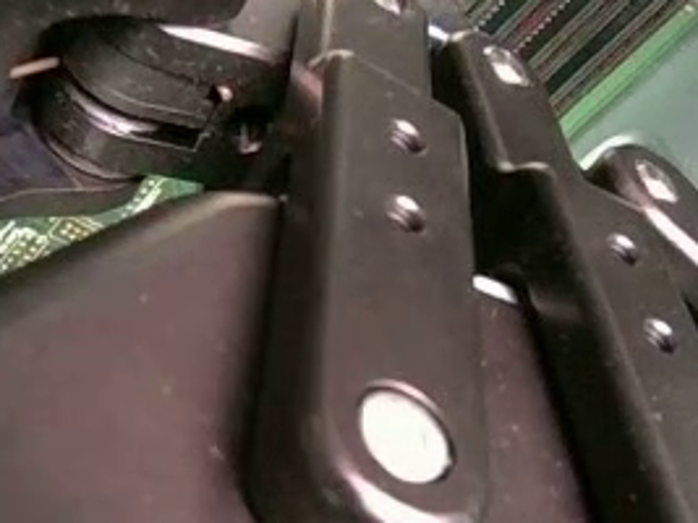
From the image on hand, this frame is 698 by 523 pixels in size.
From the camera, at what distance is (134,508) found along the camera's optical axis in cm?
6.8

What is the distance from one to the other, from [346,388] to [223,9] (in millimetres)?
63

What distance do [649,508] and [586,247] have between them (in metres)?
0.03

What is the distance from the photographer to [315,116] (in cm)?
10.4

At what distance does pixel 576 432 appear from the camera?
9.2cm

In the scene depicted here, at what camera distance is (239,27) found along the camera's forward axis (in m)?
0.12

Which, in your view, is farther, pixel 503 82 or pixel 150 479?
pixel 503 82

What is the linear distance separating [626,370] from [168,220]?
0.137 feet

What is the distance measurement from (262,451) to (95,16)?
62 millimetres

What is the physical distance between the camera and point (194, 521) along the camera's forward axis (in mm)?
70

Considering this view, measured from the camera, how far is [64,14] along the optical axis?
0.11 m

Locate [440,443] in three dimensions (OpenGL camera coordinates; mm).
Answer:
(7, -13, -74)

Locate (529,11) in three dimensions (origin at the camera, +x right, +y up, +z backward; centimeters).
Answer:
(3.4, 4.7, -20.5)

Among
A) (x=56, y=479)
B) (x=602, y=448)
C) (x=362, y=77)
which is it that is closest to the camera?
(x=56, y=479)

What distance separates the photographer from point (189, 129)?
12.8cm

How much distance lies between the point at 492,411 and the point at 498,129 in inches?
1.59

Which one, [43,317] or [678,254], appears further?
[678,254]

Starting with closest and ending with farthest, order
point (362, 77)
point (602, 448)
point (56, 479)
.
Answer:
point (56, 479) < point (602, 448) < point (362, 77)

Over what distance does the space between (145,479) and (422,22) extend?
7.9 centimetres

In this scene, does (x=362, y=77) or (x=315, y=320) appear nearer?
(x=315, y=320)

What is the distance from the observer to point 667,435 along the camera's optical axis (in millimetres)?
85

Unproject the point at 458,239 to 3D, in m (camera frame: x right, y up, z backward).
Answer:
(0.010, 0.002, -0.096)

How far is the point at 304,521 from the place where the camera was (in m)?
0.07
